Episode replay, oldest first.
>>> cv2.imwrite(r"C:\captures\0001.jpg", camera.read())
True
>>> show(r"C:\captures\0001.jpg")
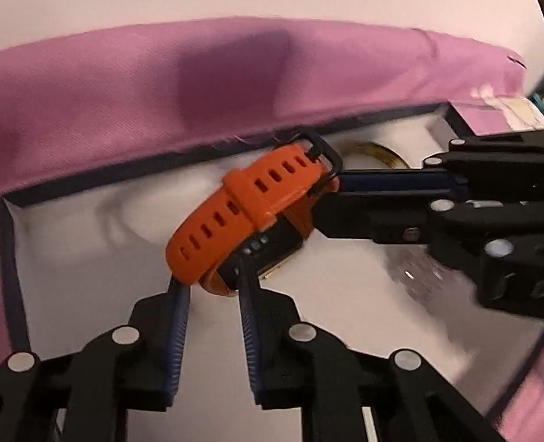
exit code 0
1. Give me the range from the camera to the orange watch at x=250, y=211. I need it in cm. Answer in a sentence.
The image puts the orange watch at x=250, y=211 at a depth of 9.5 cm.
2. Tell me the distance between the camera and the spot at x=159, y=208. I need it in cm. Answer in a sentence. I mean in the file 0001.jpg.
The camera is separated from the spot at x=159, y=208 by 15.7 cm.
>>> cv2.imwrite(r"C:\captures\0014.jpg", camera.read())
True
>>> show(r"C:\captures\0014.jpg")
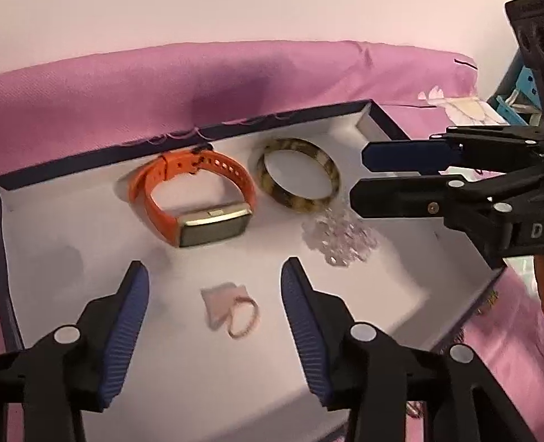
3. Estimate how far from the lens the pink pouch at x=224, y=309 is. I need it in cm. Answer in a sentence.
The camera is separated from the pink pouch at x=224, y=309 by 17.6 cm.
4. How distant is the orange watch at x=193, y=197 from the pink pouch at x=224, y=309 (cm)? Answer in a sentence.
Going straight from the pink pouch at x=224, y=309 to the orange watch at x=193, y=197 covers 7.4 cm.
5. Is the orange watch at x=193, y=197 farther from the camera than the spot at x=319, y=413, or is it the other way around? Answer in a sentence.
Seen from the camera, of the orange watch at x=193, y=197 and the spot at x=319, y=413 the further one is the orange watch at x=193, y=197.
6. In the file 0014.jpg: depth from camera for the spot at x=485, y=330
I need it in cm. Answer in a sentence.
The image puts the spot at x=485, y=330 at a depth of 22.3 cm.
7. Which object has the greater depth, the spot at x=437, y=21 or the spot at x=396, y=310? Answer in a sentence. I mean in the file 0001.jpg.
Of the spot at x=437, y=21 and the spot at x=396, y=310, the more distant from the viewpoint is the spot at x=437, y=21.
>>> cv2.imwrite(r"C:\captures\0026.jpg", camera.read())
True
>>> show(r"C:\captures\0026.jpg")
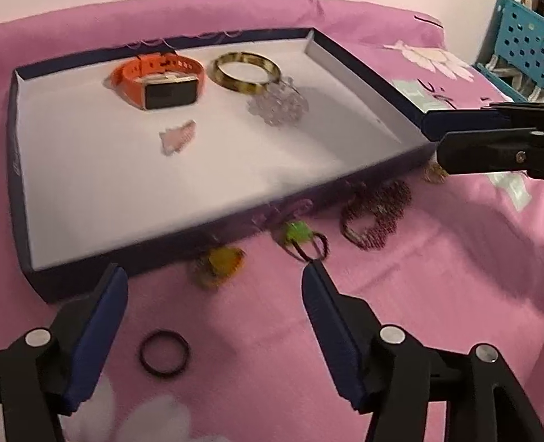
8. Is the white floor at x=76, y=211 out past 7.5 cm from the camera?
Yes
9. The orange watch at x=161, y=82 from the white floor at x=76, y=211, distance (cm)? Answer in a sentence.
The vector from the orange watch at x=161, y=82 to the white floor at x=76, y=211 has a length of 11.1 cm.
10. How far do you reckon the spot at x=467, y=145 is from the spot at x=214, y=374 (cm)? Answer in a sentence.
The spot at x=214, y=374 lies at a distance from the spot at x=467, y=145 of about 14.9 cm.
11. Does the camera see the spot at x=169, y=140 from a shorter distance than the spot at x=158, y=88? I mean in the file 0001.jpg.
No
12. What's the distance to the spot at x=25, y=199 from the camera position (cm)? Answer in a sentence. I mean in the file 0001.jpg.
From the lens, the spot at x=25, y=199 is about 11.6 cm away.
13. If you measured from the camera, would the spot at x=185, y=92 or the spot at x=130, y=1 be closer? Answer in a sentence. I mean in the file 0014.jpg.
Weighing the spot at x=185, y=92 against the spot at x=130, y=1 for camera distance, the nearer is the spot at x=130, y=1.
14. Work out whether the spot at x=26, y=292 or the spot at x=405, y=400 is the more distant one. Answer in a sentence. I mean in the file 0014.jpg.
Comparing how far the spot at x=26, y=292 and the spot at x=405, y=400 are from the camera, the farther is the spot at x=26, y=292.
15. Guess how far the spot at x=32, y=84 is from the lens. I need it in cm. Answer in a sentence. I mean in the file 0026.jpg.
The spot at x=32, y=84 is at a depth of 20.5 cm.
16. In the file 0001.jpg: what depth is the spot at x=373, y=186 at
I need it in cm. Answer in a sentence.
In camera coordinates, the spot at x=373, y=186 has a depth of 12.9 cm.
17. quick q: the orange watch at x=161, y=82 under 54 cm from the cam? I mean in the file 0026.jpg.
Yes
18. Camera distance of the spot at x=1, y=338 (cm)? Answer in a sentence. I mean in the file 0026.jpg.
Along the camera's viewing axis, the spot at x=1, y=338 is 11.8 cm out.
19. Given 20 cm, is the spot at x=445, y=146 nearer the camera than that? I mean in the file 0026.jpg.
Yes
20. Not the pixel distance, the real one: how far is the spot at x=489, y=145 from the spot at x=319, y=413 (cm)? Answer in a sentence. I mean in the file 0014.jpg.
The spot at x=319, y=413 lies at a distance from the spot at x=489, y=145 of about 17.4 cm.
